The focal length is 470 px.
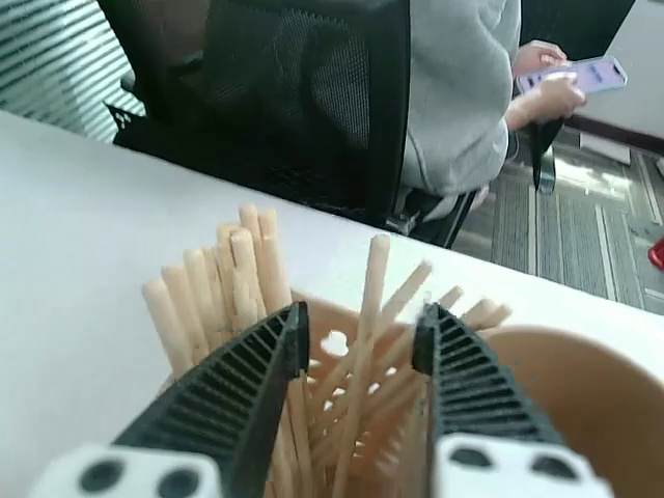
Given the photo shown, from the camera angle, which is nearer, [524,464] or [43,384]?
[524,464]

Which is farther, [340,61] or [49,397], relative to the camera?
[340,61]

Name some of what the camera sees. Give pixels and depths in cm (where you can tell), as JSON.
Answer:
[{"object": "chopsticks", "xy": [240, 274]}, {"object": "black office chair", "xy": [292, 93], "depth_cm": 47.7}]

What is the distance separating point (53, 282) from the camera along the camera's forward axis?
1.159 feet

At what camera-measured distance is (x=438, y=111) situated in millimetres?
523

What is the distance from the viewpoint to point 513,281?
40.2cm

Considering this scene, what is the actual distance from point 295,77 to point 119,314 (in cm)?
27.0

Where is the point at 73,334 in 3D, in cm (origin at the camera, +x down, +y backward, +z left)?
(6.3, -32.7, 17.5)

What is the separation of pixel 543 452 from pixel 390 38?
324 millimetres

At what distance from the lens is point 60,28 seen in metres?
0.849

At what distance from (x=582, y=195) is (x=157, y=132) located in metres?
1.655

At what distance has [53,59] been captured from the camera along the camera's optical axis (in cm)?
85.1

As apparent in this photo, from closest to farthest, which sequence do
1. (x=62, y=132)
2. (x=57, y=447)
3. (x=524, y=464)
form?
(x=524, y=464)
(x=57, y=447)
(x=62, y=132)

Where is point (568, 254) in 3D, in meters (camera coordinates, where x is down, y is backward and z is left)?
(0.039, -1.562, -0.798)

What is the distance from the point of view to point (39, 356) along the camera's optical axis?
0.313 meters

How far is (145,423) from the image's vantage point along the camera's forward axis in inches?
3.42

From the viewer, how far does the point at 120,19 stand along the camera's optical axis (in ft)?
1.795

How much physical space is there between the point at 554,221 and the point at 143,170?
156.6cm
